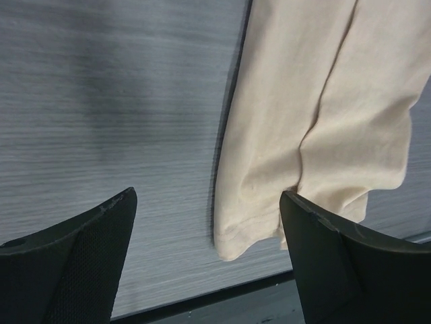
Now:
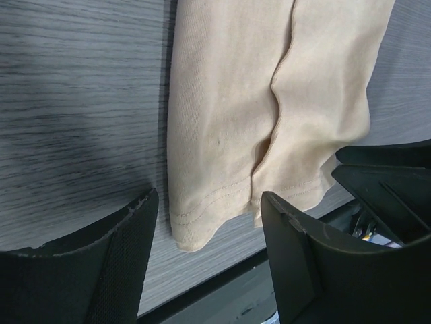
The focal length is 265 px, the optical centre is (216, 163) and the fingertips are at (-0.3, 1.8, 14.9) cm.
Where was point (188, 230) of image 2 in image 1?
[225, 246]
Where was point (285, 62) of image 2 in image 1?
[313, 132]
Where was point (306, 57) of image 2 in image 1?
[332, 127]
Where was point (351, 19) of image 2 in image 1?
[380, 95]
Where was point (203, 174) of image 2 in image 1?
[240, 207]
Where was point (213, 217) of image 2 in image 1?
[245, 237]
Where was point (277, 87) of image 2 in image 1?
[304, 149]
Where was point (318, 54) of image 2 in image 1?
[344, 124]
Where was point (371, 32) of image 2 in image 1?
[402, 103]
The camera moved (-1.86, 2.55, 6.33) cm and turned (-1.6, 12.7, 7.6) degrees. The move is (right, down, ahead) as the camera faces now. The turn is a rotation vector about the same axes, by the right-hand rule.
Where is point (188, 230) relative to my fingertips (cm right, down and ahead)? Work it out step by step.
Match in image 1: (225, 246)
Lens distortion: small, but the shift is too small to rely on once the turn is undone
Depth ~ 16.2 cm
Right of the camera = (x - centre x) * depth / focal length = (188 - 216) * 16.2 / 265 = -1.7 cm
Down from the camera = (y - centre y) * depth / focal length = (230 - 163) * 16.2 / 265 = 4.1 cm
From the fingertips = (right, down, depth) - fingertips = (-1.7, 4.1, 16.2) - (-0.3, 1.8, 14.9) = (-1.4, 2.3, 1.3) cm
Between the fingers? no
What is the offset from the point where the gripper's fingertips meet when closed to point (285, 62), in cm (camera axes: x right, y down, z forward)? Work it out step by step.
Match in image 1: (313, 132)
Lens distortion: small
Corrected for the turn = (313, 132) rotated by (1.6, -12.7, -7.6) degrees = (246, 118)
Shift in y = 118 - 62 = 56 px
Pixels from centre = 118 - 163 = -45 px
Depth = (focal length * move down - pixels from centre * move ahead) / shift = (265 * 2.55 - (-45) * 6.33) / 56 = (675.75 - (-284.85)) / 56 = 960.6 / 56 = 17.2 cm
Right of the camera = (x - centre x) * depth / focal length = (285 - 216) * 17.2 / 265 = 4.5 cm
Down from the camera = (y - centre y) * depth / focal length = (62 - 163) * 17.2 / 265 = -6.6 cm
From the fingertips = (right, down, depth) - fingertips = (4.5, -6.6, 17.2) - (-0.3, 1.8, 14.9) = (4.8, -8.4, 2.3) cm
Between the fingers? no
